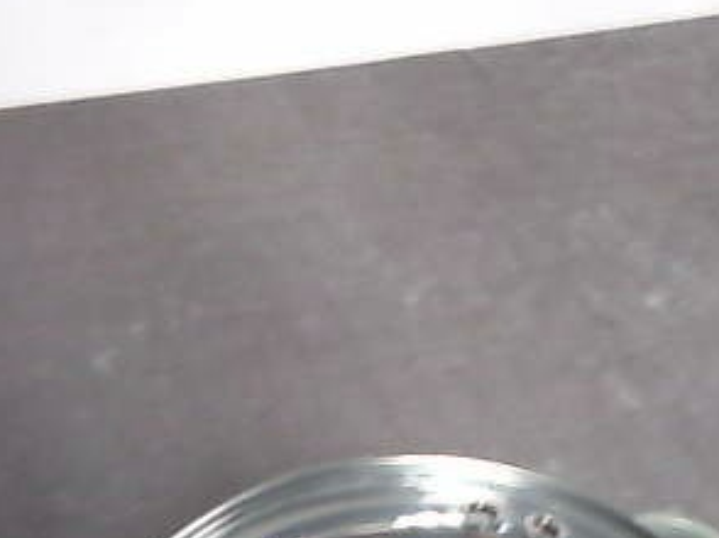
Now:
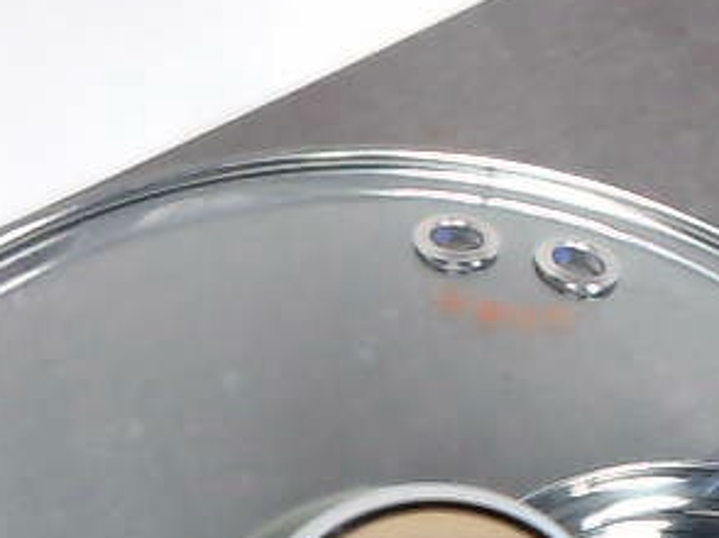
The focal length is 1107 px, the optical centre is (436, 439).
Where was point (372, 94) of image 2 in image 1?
[154, 124]
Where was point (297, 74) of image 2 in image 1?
[74, 82]
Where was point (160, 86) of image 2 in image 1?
out of view
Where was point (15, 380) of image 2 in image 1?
out of view
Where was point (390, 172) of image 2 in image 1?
moved
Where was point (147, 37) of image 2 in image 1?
out of view
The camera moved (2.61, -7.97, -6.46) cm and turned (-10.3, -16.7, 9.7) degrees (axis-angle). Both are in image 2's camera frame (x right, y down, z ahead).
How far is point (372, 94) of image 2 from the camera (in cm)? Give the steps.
In image 1: (154, 124)
Lens distortion: small
Corrected for the turn = (154, 124) rotated by (10.3, 16.7, -9.7) degrees = (407, -61)
Parallax in y = -61 - 94 = -155 px
Pixels from centre = -61 - 439 = -500 px
Depth = (focal length × move down - pixels from centre × move ahead) / parallax = (1107 × (-7.97) - (-500) × (-6.46)) / (-155) = (-8822.79 - 3230) / (-155) = -12052.79 / (-155) = 77.8 cm
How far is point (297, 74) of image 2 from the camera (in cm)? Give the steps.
In image 1: (74, 82)
Lens distortion: small
Corrected for the turn = (74, 82) rotated by (10.3, 16.7, -9.7) degrees = (323, -83)
Parallax in y = -83 - 74 = -157 px
Pixels from centre = -83 - 439 = -522 px
Depth = (focal length × move down - pixels from centre × move ahead) / parallax = (1107 × (-7.97) - (-522) × (-6.46)) / (-157) = (-8822.79 - 3372.12) / (-157) = -12194.91 / (-157) = 77.7 cm
